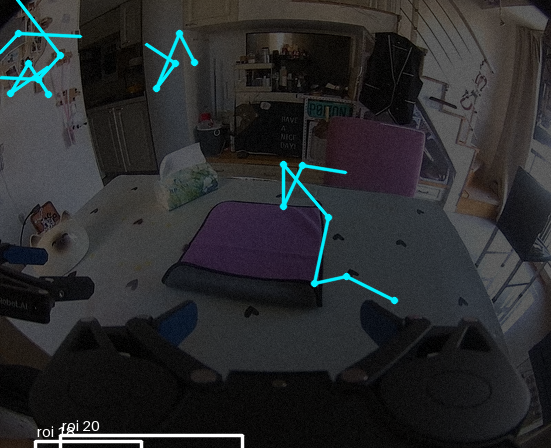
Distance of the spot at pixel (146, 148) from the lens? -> 224 cm
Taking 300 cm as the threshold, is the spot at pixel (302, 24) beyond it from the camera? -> nope
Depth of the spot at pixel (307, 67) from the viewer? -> 188 cm
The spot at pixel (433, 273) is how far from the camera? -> 50 cm
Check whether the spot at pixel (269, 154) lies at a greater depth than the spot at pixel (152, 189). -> yep
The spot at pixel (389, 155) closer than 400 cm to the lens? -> yep
